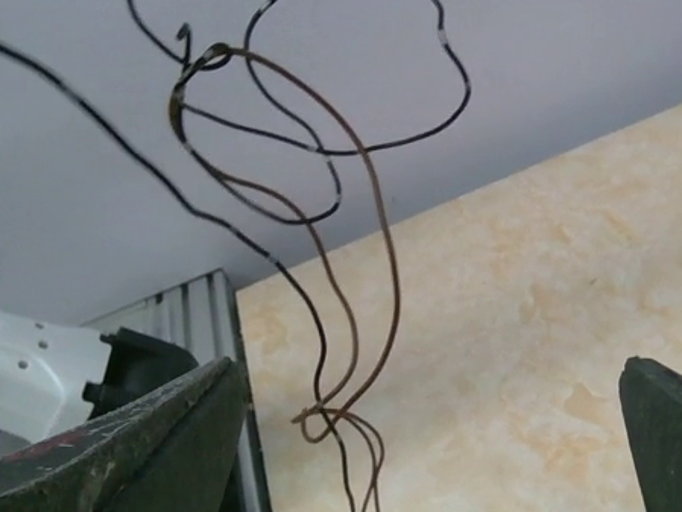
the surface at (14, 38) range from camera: 62 cm
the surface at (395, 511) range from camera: 46 cm
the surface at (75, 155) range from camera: 68 cm
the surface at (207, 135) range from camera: 70 cm
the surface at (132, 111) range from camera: 67 cm
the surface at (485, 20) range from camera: 69 cm
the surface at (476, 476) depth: 45 cm
